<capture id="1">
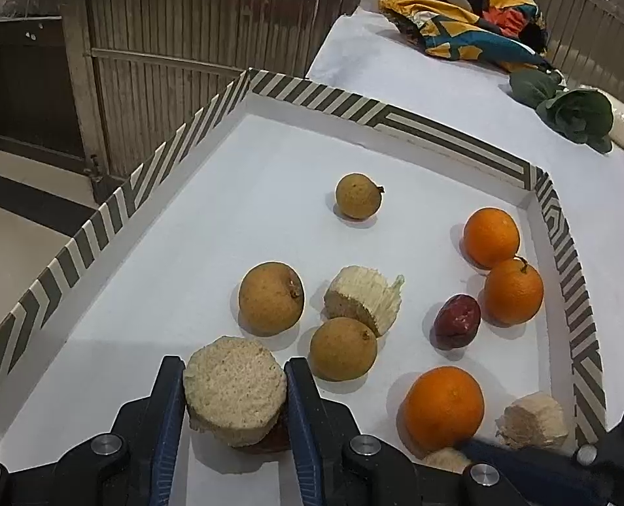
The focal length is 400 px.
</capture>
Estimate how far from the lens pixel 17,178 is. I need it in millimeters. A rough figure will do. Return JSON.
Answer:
{"estimate_mm": 1244}
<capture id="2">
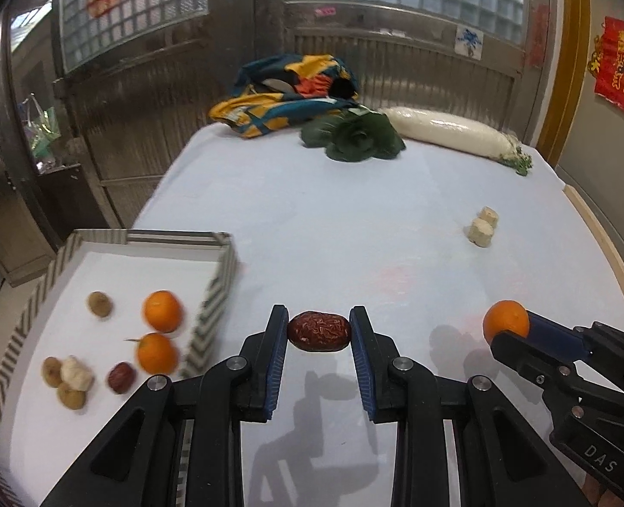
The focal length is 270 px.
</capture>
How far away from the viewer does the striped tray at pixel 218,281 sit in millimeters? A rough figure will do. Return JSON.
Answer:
{"estimate_mm": 192}
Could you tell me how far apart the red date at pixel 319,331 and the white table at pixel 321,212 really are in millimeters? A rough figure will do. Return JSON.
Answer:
{"estimate_mm": 204}
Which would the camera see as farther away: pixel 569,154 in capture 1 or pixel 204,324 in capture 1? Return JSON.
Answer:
{"estimate": "pixel 569,154 in capture 1"}
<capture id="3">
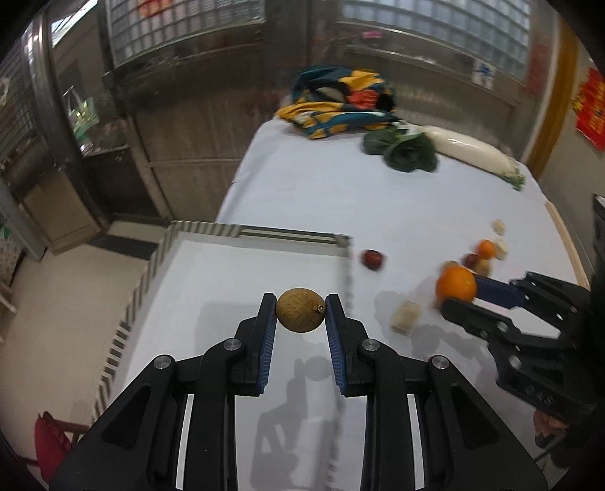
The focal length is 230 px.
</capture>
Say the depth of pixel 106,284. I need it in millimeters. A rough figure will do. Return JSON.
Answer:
{"estimate_mm": 1097}
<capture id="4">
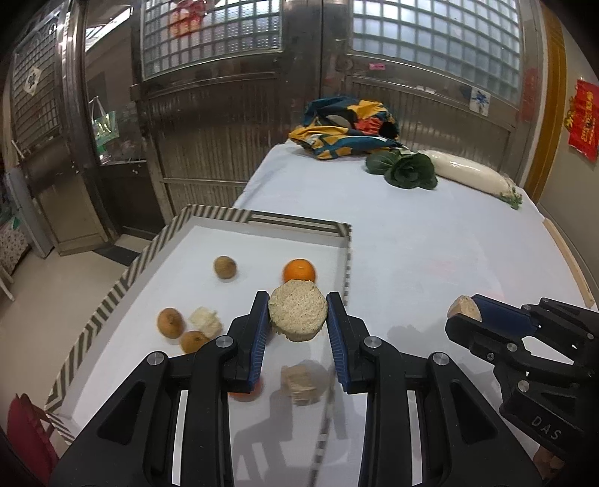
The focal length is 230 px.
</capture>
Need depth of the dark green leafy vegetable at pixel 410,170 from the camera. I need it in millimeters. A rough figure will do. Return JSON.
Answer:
{"estimate_mm": 444}
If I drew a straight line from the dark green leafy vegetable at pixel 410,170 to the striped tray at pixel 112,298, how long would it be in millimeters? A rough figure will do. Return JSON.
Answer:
{"estimate_mm": 557}
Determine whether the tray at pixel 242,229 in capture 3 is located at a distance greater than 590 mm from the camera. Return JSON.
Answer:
{"estimate": false}
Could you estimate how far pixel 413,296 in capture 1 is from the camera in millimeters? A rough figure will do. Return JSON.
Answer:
{"estimate_mm": 192}
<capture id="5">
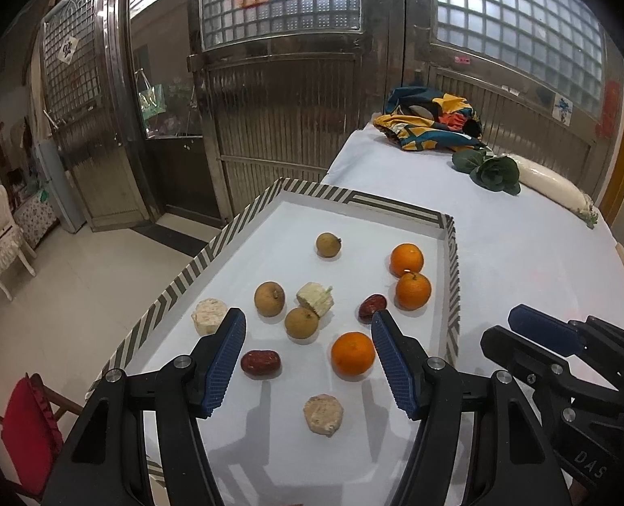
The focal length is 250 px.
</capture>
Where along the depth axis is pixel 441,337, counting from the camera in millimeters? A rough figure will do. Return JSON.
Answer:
{"estimate_mm": 182}
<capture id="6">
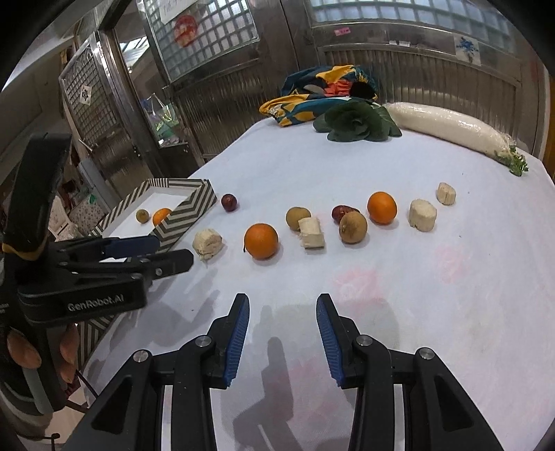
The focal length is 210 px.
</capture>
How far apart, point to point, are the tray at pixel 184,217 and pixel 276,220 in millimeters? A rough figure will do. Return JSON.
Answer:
{"estimate_mm": 122}
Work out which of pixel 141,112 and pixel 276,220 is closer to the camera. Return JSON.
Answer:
{"estimate": "pixel 276,220"}
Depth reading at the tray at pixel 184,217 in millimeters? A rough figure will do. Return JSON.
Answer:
{"estimate_mm": 257}
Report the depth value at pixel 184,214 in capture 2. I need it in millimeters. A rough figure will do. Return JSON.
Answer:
{"estimate_mm": 298}
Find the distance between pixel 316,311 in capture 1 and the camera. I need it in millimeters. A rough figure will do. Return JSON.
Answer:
{"estimate_mm": 174}
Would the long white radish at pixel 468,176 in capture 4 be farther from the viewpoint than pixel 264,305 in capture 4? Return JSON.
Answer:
{"estimate": true}
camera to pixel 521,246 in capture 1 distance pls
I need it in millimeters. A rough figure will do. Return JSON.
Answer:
{"estimate_mm": 241}
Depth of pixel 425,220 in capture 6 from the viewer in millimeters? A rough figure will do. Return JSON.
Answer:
{"estimate_mm": 170}
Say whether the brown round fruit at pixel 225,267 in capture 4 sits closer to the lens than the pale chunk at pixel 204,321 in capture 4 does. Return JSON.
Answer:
{"estimate": false}
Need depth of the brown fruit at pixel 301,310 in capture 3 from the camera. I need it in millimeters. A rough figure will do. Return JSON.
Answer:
{"estimate_mm": 109}
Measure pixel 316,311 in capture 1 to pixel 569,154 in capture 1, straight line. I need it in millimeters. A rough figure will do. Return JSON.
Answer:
{"estimate_mm": 389}
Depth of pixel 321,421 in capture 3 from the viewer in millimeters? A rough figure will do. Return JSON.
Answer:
{"estimate_mm": 161}
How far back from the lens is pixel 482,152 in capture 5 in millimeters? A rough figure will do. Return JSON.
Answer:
{"estimate_mm": 421}
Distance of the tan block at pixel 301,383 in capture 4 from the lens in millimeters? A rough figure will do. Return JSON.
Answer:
{"estimate_mm": 140}
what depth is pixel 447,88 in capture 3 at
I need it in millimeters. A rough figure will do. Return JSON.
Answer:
{"estimate_mm": 468}
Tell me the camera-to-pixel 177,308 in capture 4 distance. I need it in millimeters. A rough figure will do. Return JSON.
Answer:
{"estimate_mm": 210}
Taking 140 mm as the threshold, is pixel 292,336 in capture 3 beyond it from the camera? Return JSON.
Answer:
{"estimate": true}
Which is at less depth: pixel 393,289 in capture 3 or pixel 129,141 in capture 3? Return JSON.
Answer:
{"estimate": "pixel 393,289 in capture 3"}
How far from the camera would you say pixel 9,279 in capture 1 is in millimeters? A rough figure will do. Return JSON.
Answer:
{"estimate_mm": 963}
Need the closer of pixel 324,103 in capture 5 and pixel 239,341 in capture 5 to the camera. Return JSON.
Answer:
{"estimate": "pixel 239,341 in capture 5"}
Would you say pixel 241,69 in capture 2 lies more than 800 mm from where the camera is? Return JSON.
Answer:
{"estimate": false}
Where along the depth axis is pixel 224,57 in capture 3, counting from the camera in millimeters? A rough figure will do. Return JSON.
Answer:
{"estimate_mm": 508}
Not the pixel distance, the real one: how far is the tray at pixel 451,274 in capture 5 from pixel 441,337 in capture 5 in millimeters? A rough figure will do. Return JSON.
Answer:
{"estimate_mm": 63}
